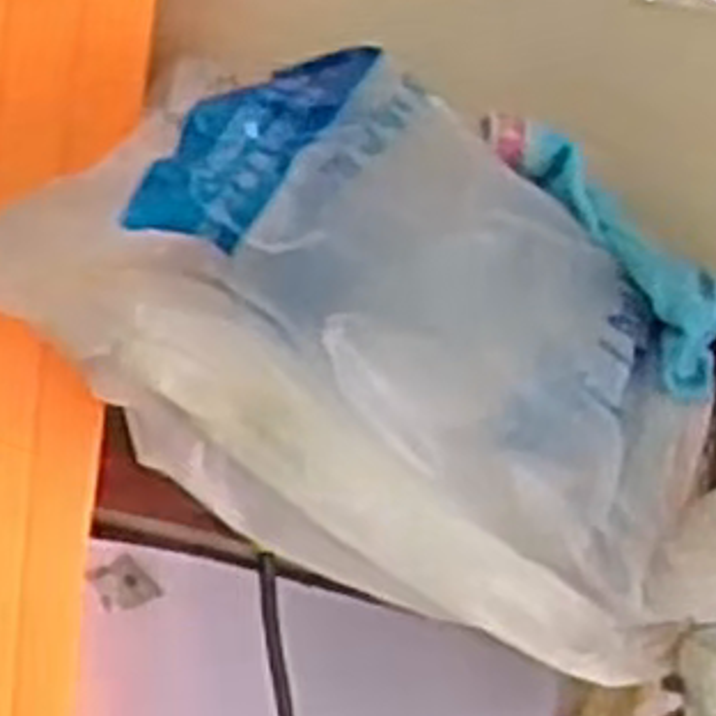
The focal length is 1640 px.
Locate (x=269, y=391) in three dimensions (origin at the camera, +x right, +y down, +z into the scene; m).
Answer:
(-0.025, 0.009, 0.461)

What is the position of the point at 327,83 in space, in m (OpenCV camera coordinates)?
(-0.009, -0.079, 0.474)

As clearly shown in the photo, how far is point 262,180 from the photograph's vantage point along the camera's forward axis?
0.463m

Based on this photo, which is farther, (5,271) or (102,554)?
(102,554)

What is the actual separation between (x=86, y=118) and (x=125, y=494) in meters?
0.143

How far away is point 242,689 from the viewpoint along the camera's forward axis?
0.648m

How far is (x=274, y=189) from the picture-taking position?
18.18 inches

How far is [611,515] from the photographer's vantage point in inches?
18.39

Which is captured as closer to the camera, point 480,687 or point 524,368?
point 524,368

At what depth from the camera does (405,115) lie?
0.471 meters

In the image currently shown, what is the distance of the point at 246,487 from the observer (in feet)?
1.535

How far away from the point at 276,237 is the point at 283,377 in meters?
0.039

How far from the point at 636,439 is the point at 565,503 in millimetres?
32

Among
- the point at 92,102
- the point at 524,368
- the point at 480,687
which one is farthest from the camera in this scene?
the point at 480,687

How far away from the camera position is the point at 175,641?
658 millimetres

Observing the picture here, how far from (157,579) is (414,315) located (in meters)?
0.243

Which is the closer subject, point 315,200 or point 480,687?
point 315,200

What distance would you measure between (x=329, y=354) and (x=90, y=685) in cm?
27.8

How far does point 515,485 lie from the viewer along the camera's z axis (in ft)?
1.539

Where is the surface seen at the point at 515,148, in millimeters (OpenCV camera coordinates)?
(47, -62, 486)

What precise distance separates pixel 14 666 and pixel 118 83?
226 mm

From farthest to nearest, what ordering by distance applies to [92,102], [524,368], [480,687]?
[480,687] → [92,102] → [524,368]

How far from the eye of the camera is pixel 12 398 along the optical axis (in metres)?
0.593
